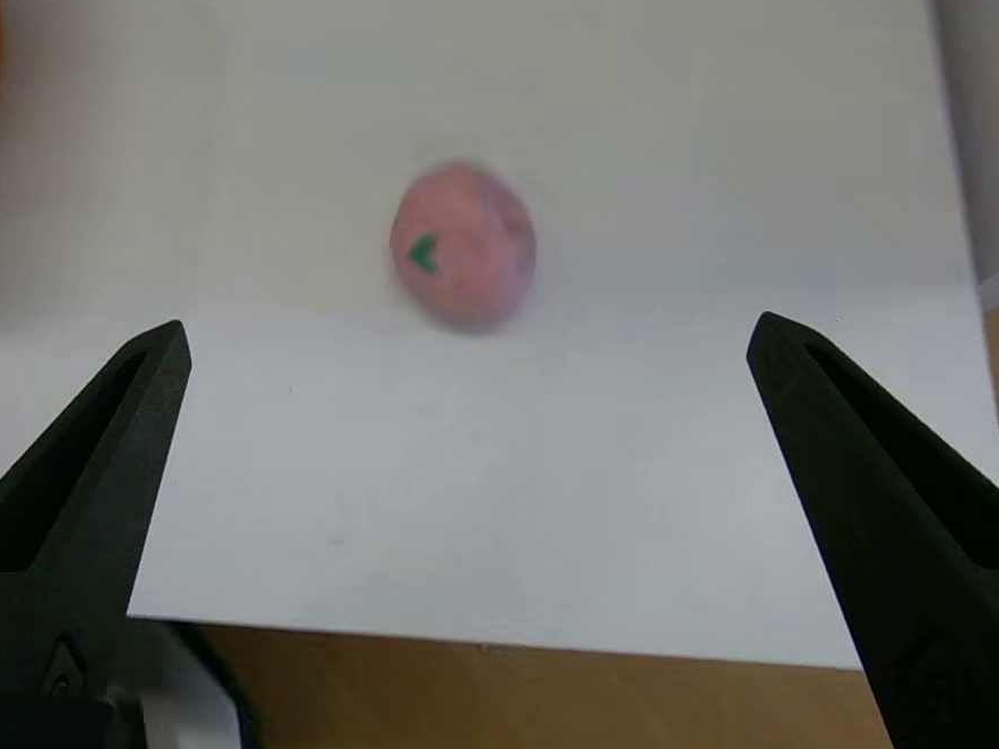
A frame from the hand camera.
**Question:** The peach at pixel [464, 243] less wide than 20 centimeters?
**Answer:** Yes

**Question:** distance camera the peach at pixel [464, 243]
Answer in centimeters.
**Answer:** 33.3 centimeters

